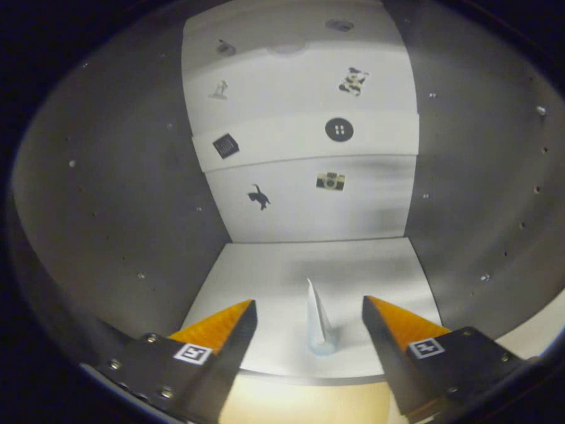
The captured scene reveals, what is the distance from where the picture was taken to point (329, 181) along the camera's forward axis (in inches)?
12.15

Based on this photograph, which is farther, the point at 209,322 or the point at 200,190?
the point at 200,190

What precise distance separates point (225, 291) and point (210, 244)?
103 mm

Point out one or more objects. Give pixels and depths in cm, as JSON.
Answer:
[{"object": "white back panel", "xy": [305, 210], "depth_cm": 34.6}, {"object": "black cat", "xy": [260, 196], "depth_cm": 34.9}, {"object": "dark ribbed square", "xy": [225, 145], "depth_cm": 31.0}, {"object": "round dark button", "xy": [339, 130], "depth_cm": 26.1}, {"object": "white cabinet floor", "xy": [280, 265], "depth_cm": 31.6}]

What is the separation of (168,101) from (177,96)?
26 millimetres

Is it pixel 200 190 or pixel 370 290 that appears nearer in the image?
pixel 370 290

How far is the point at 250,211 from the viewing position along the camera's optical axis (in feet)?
1.217

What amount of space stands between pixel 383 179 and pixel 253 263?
0.263 meters

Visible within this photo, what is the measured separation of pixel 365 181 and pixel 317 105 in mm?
152

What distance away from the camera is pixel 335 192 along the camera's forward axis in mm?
315

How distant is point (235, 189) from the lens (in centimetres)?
35.1

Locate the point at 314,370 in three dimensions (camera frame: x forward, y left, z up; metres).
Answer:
(0.154, -0.026, -0.197)

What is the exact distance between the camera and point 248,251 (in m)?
0.363

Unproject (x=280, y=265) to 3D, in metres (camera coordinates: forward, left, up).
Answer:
(0.317, 0.004, -0.097)

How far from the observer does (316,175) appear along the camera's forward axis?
12.11 inches

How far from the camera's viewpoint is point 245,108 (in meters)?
0.270

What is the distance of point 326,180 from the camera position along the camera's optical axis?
0.308m

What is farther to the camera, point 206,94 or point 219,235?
point 219,235
